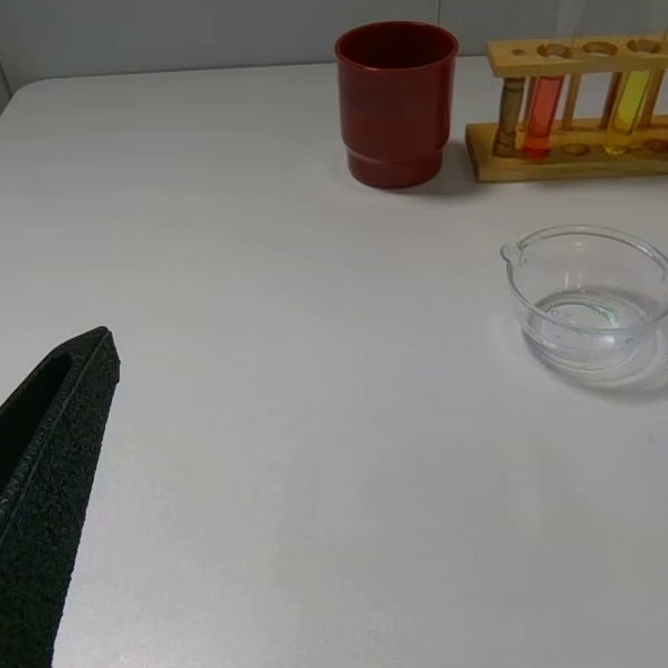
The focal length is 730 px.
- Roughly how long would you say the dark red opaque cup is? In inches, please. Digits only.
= 4.5
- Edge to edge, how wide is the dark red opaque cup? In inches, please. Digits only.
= 2.9
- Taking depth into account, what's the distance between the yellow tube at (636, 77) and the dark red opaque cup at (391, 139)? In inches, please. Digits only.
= 6.5
